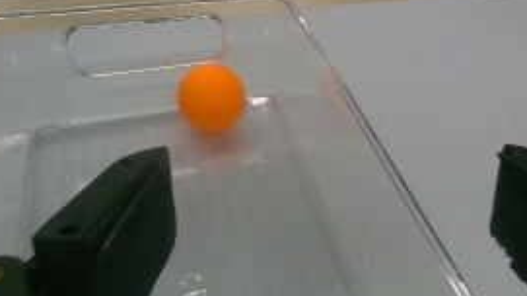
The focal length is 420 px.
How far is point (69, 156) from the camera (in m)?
0.24
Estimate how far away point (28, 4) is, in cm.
37.4
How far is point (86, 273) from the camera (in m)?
0.06
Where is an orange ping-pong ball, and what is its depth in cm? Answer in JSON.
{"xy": [212, 90], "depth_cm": 23.1}
